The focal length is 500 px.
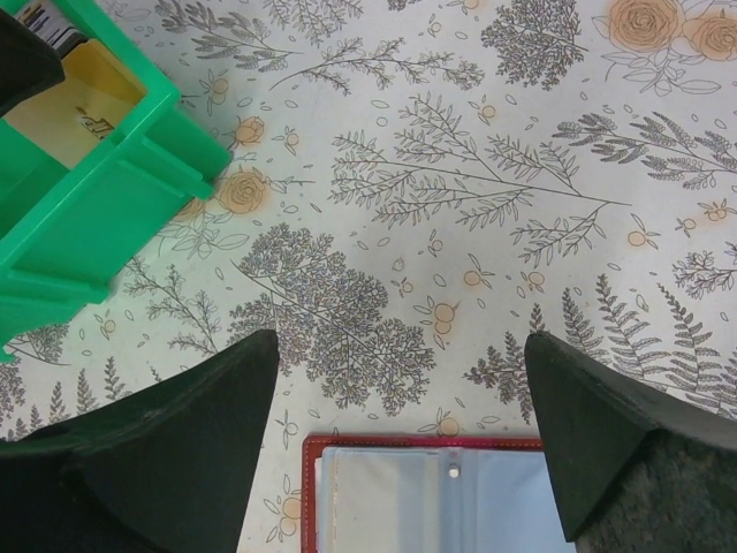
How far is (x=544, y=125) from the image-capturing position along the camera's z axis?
273 mm

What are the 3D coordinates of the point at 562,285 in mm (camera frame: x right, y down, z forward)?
(103, 5, 257)

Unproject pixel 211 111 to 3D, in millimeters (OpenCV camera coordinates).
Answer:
(-99, -105, 323)

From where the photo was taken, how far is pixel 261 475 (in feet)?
0.906

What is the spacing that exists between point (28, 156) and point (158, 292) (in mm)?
128

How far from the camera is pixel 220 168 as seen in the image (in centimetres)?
30.9

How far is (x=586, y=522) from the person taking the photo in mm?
97

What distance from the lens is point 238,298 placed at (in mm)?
297

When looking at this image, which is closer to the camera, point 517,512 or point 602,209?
point 517,512

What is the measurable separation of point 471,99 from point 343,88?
7.8 cm

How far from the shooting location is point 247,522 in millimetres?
273

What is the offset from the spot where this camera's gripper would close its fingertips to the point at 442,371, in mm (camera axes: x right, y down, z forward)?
(30, 31, 115)

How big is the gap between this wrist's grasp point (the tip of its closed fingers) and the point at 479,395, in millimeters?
126

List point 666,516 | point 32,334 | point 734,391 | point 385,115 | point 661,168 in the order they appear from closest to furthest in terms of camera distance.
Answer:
point 666,516
point 734,391
point 661,168
point 385,115
point 32,334

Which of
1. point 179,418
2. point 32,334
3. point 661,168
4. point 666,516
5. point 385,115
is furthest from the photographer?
point 32,334

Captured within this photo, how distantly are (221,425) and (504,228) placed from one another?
0.662ft

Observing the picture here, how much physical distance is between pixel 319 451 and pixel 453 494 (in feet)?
0.243

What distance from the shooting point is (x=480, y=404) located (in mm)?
256

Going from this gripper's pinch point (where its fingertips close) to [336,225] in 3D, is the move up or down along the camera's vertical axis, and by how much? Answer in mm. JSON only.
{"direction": "up", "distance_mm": 50}

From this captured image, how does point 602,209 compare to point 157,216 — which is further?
point 157,216

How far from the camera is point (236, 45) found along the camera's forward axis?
0.327 meters

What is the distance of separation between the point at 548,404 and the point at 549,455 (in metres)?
0.013

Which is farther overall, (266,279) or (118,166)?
(266,279)

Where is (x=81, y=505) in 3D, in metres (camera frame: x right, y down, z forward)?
(-0.035, 0.028, 0.063)

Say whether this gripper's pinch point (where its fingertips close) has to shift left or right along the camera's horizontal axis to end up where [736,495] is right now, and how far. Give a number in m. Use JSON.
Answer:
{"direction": "right", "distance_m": 0.031}

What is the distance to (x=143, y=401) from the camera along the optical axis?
93mm

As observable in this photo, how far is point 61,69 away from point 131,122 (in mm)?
32
